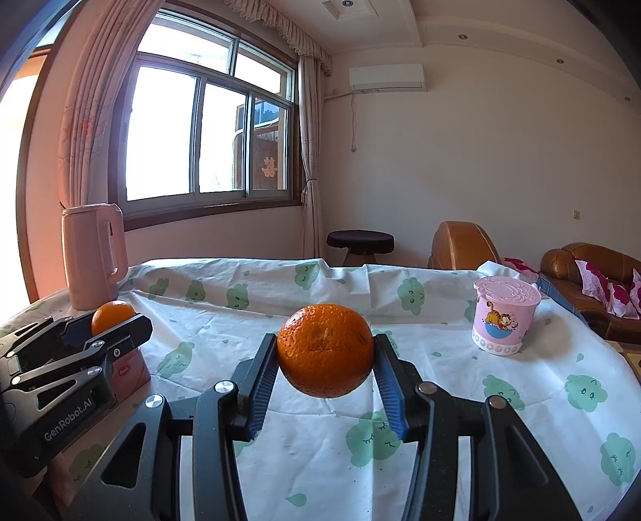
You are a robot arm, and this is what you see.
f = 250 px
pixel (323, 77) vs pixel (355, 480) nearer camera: pixel (355, 480)
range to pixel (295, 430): 17.6 centimetres
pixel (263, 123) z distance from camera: 184.6 centimetres
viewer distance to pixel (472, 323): 33.2 centimetres
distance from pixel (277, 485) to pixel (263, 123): 234.3 centimetres
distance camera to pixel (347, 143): 229.4 centimetres
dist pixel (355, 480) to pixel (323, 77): 304.2 centimetres
